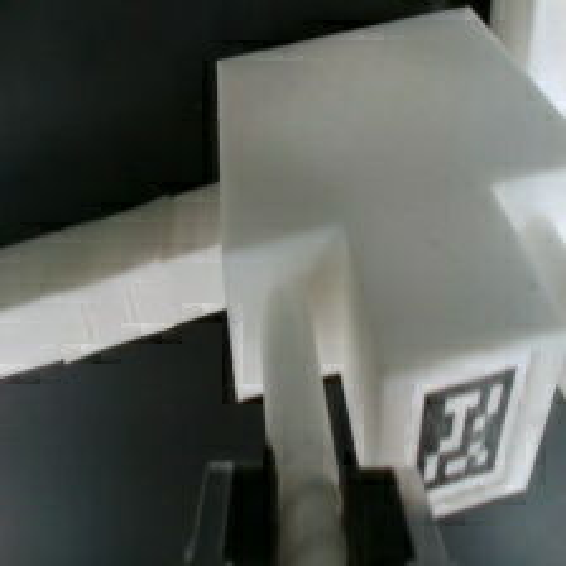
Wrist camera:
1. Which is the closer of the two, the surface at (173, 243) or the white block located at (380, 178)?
The white block located at (380, 178).
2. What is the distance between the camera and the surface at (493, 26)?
~172 mm.
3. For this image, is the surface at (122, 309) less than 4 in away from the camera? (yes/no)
No.
